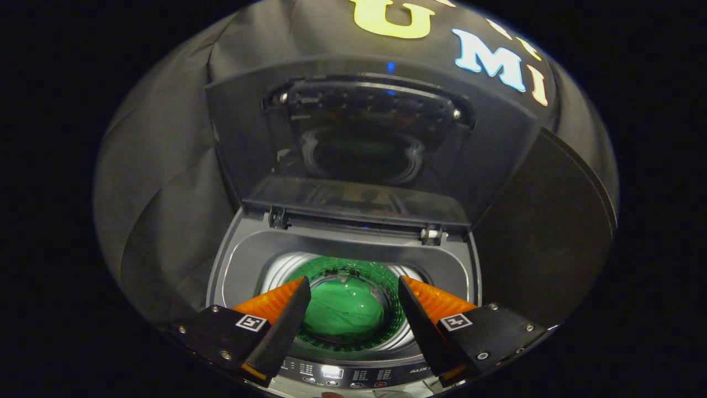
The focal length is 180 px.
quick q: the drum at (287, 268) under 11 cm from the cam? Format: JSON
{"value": false}
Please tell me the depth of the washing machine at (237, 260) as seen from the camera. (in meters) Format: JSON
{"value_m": 0.193}
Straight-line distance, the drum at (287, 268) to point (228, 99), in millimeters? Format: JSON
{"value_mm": 255}
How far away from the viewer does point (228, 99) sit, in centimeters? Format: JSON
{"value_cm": 11.3}
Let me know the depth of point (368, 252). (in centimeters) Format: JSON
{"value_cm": 23.4}
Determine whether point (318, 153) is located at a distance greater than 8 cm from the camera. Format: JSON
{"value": true}
